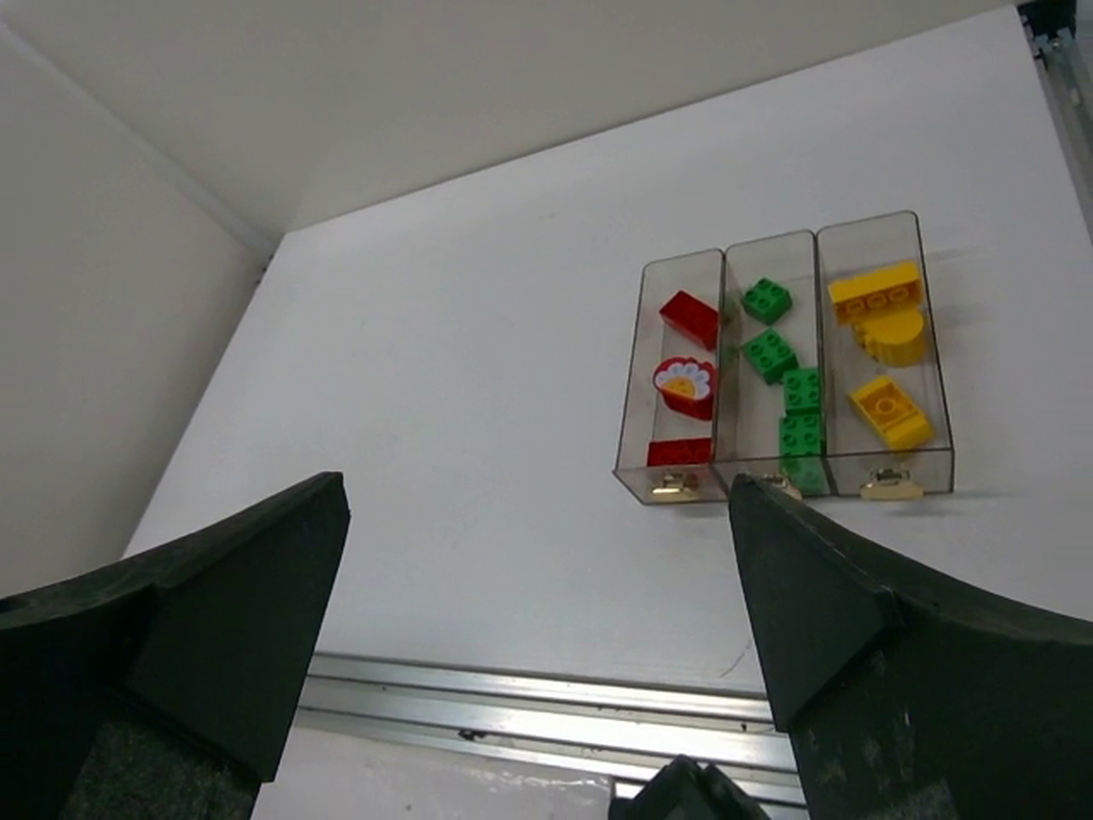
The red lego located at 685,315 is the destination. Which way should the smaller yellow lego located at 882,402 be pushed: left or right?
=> left
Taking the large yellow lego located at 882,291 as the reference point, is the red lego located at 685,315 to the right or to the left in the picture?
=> left
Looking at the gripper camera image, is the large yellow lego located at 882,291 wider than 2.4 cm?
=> Yes
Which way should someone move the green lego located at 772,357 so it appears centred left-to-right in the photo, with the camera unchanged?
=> left
